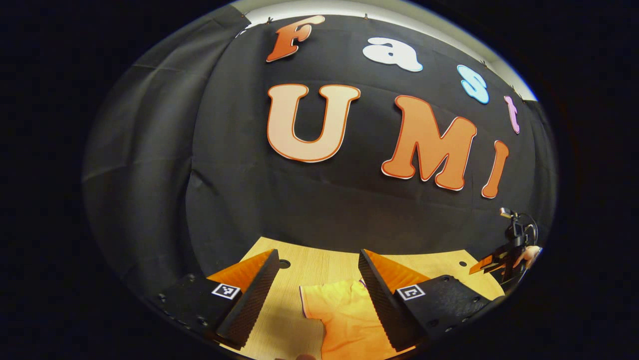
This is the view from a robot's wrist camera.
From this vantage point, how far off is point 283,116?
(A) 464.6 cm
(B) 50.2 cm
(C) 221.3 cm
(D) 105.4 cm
(B)
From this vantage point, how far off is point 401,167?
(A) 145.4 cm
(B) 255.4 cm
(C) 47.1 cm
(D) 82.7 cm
(C)
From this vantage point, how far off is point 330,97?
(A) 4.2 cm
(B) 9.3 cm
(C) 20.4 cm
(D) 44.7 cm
(D)
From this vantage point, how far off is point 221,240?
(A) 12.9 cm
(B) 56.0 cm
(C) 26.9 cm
(B)
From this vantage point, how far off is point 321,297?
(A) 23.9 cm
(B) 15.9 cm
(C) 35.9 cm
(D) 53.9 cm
(C)
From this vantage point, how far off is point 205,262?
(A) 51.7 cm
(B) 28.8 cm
(A)
